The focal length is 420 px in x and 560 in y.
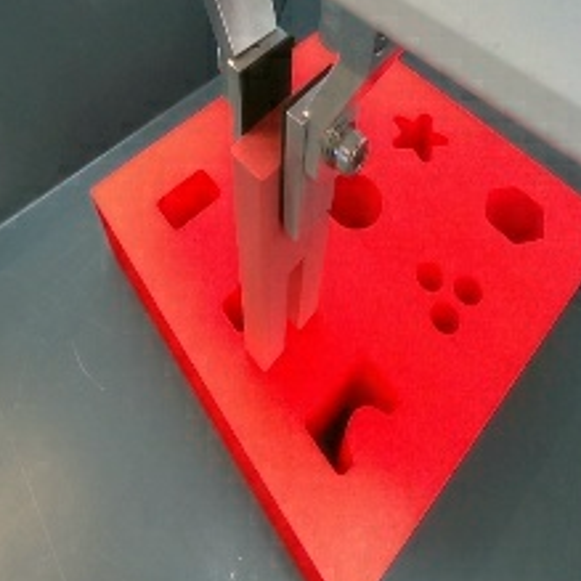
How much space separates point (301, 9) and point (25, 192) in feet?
0.918

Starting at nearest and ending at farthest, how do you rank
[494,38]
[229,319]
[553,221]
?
[494,38], [229,319], [553,221]

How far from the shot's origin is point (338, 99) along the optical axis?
0.349ft

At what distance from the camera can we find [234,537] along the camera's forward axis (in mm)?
219

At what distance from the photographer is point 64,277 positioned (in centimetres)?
28.5

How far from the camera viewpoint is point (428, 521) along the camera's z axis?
0.227m

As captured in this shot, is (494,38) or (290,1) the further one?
(290,1)

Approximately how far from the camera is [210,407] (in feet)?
0.726

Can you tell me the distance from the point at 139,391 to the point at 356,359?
0.441 ft

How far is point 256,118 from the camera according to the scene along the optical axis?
13.3 cm

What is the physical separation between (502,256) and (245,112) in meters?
0.176

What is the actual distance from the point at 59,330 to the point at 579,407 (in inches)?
12.87

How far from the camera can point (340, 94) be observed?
4.16 inches

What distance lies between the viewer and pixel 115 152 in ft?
1.117

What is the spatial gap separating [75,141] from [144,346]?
0.153 meters

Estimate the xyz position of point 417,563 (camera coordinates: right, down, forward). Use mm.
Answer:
(64, 104, 218)

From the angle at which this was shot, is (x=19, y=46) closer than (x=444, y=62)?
No

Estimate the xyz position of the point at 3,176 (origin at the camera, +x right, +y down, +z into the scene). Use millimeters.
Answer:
(-216, -65, 294)

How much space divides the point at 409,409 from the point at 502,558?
3.26 inches

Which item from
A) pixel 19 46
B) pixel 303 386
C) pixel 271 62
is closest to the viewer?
pixel 271 62

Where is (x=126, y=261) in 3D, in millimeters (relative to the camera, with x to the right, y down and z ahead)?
(-102, -14, 250)

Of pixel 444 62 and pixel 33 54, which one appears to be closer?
pixel 444 62

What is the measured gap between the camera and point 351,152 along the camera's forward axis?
0.361ft
